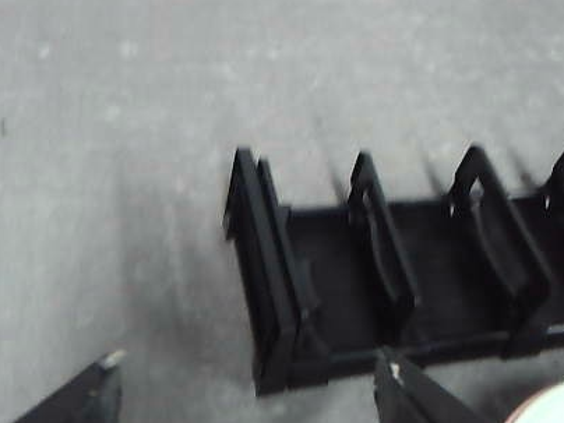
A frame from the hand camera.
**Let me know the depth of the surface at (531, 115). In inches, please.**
21.7 in, roughly.

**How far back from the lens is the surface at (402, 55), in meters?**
The camera is 0.574 m from the surface at (402, 55).

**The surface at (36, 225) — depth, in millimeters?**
Looks like 404 mm.

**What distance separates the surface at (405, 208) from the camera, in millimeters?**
Roughly 442 mm.

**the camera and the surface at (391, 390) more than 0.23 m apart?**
No.

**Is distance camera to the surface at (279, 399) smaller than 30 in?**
Yes.

